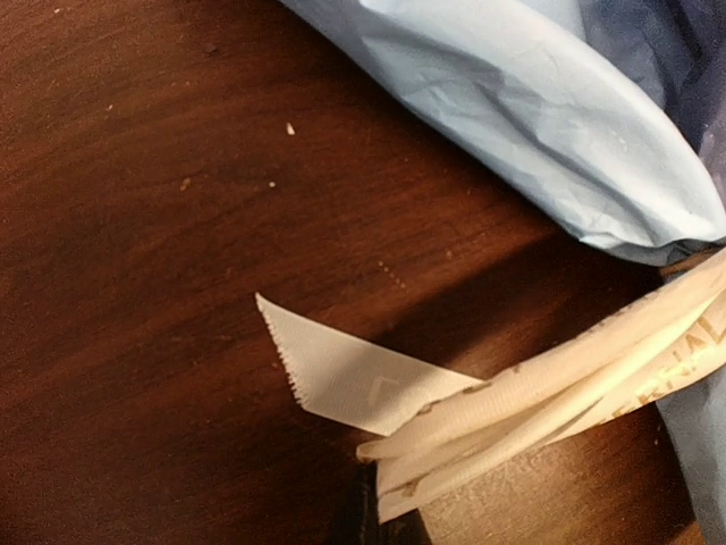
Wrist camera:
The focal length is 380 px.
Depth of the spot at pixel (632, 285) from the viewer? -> 13.8 centimeters.
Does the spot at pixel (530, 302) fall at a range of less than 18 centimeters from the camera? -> Yes.
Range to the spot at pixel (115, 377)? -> 9.5 centimeters.
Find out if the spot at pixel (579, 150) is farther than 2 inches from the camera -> Yes.
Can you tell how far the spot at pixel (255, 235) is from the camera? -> 11.1 centimeters.
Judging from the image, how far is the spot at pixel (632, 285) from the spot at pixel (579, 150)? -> 8.7 centimeters.
